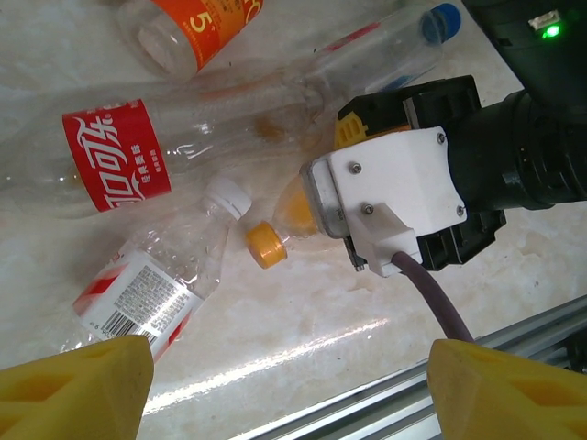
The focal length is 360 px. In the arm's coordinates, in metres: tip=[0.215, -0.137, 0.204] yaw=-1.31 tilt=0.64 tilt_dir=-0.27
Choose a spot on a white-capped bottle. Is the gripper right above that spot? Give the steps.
White-capped bottle: pixel (152, 279)
Going straight down, the gripper lands at: (210, 295)
Gap right in the picture ≈ -0.035 m
Gap up in the picture ≈ 0.010 m
Picture right, in the arm's axes = (cos(yaw), sin(yaw)) = (cos(-1.31), sin(-1.31)) = (0.258, -0.966)
Picture up, in the arm's axes = (-sin(yaw), cos(yaw)) = (0.966, 0.258)
Move = gap right × picture right + gap up × picture up = -0.035 × (0.258, -0.966) + 0.010 × (0.966, 0.258) = (0.001, 0.036) m
New position = tip + move = (0.215, -0.137) + (0.001, 0.036) = (0.216, -0.101) m
Distance to move = √(0.001² + 0.036²) = 0.036 m
Lined up (within 0.02 m)? 0.036 ≥ 0.02, so no
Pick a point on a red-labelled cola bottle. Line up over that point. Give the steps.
Red-labelled cola bottle: pixel (119, 155)
Going straight down, the gripper lands at: (210, 295)
Gap right in the picture ≈ -0.054 m
Gap up in the picture ≈ 0.080 m
Picture right, in the arm's axes = (cos(yaw), sin(yaw)) = (cos(-1.31), sin(-1.31)) = (0.258, -0.966)
Picture up, in the arm's axes = (-sin(yaw), cos(yaw)) = (0.966, 0.258)
Move = gap right × picture right + gap up × picture up = -0.054 × (0.258, -0.966) + 0.080 × (0.966, 0.258) = (0.063, 0.073) m
New position = tip + move = (0.215, -0.137) + (0.063, 0.073) = (0.278, -0.064) m
Distance to move = √(0.063² + 0.073²) = 0.096 m
Lined up already (within 0.02 m)? 0.096 ≥ 0.02, so no
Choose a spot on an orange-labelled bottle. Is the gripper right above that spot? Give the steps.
Orange-labelled bottle: pixel (202, 24)
Going straight down, the gripper lands at: (210, 295)
Gap right in the picture ≈ -0.012 m
Gap up in the picture ≈ 0.169 m
Picture right, in the arm's axes = (cos(yaw), sin(yaw)) = (cos(-1.31), sin(-1.31)) = (0.258, -0.966)
Picture up, in the arm's axes = (-sin(yaw), cos(yaw)) = (0.966, 0.258)
Move = gap right × picture right + gap up × picture up = -0.012 × (0.258, -0.966) + 0.169 × (0.966, 0.258) = (0.160, 0.055) m
New position = tip + move = (0.215, -0.137) + (0.160, 0.055) = (0.375, -0.082) m
Distance to move = √(0.160² + 0.055²) = 0.169 m
Lined up (within 0.02 m)? 0.169 ≥ 0.02, so no
